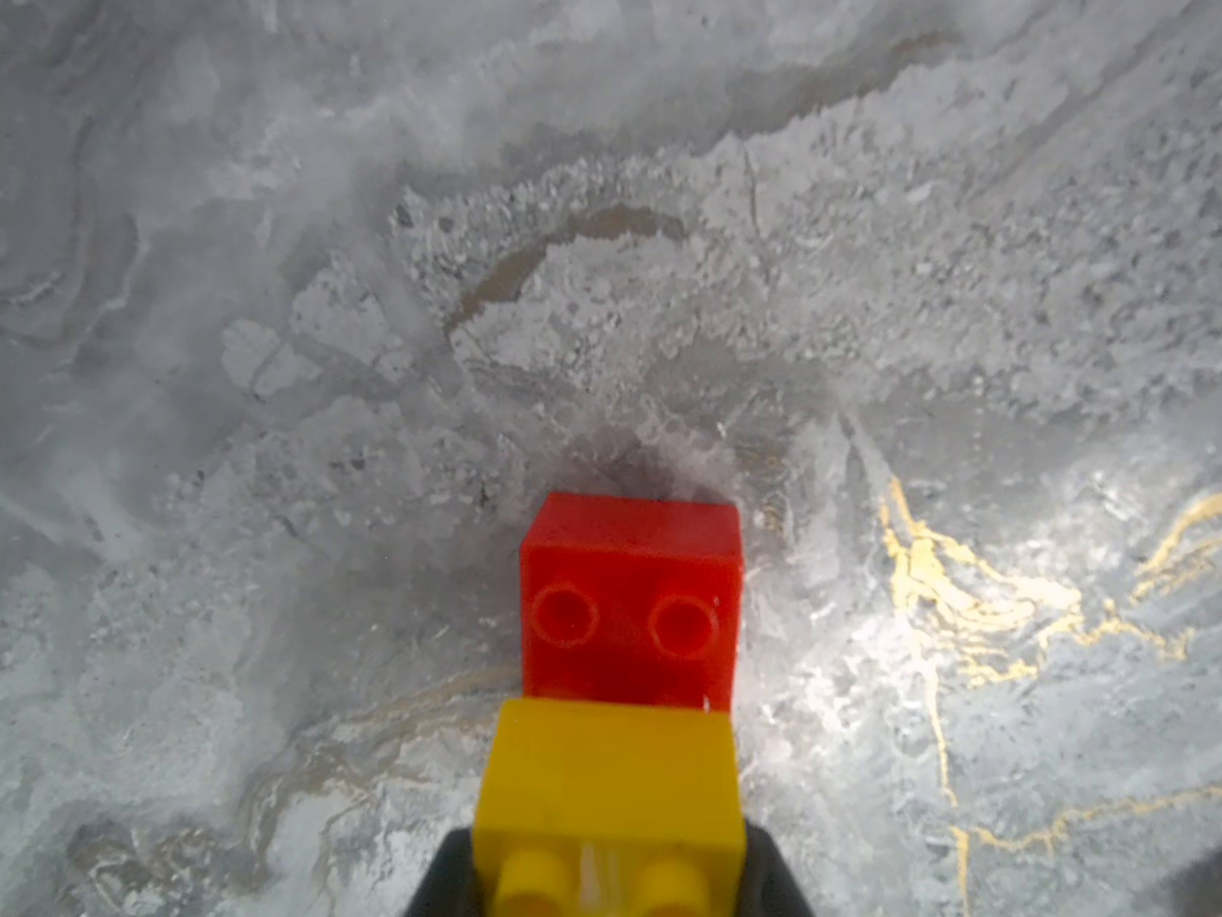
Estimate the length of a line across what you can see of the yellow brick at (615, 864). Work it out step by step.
Actual size ≈ 3.2 cm
Edge pixels: (474, 854), (739, 873)
Size in the image = √((739 - 474)² + (873 - 854)²) = 266 px
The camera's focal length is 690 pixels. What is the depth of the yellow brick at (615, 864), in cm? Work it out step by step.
Distance = focal length × actual size / size in the image = 690 × 3.2 / 266 = 8.3 cm
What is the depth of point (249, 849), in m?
0.143
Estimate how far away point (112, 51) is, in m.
0.102
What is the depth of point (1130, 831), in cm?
12.1
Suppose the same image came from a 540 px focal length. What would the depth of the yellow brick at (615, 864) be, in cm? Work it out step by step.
Distance = focal length × actual size / size in the image = 540 × 3.2 / 266 = 6.5 cm
